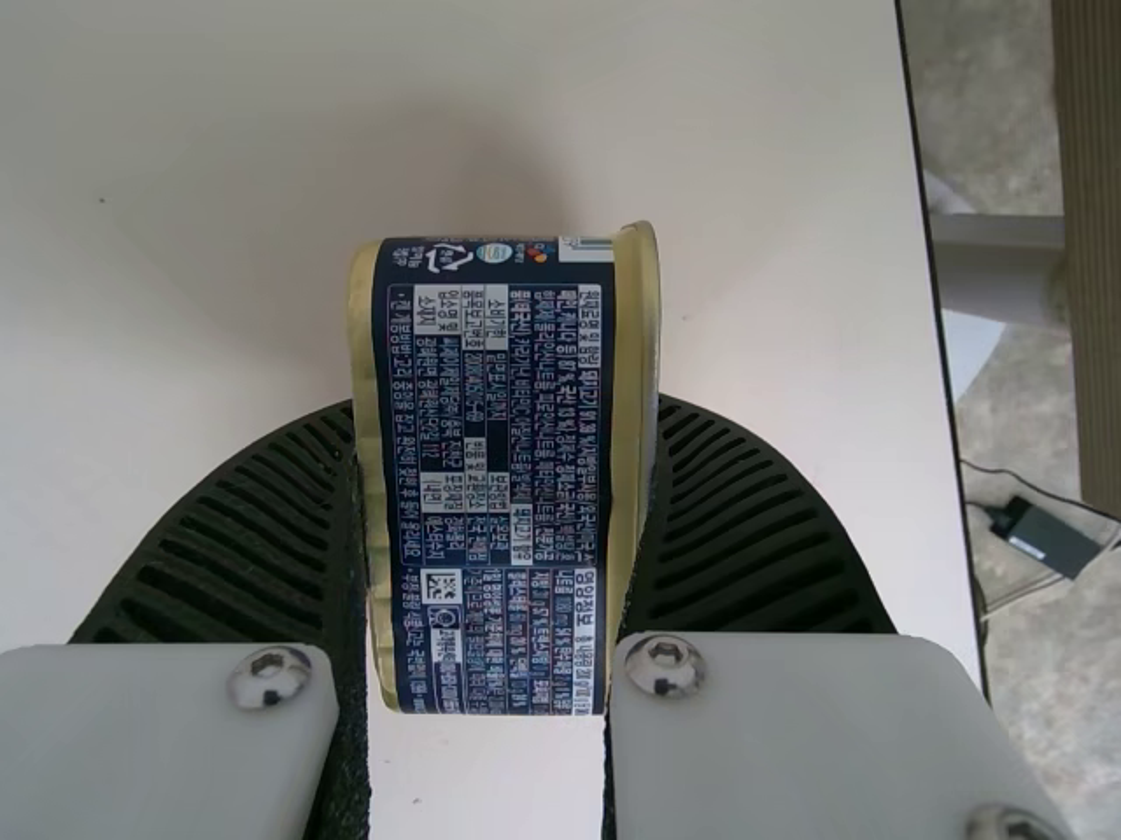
Along its longest axis, the can located at <503, 350> measures 0.08 m.
The width of the can located at <503, 350> is 0.05 m.
Relative to the camera, the can located at <503, 350> sits at a depth of 0.10 m.
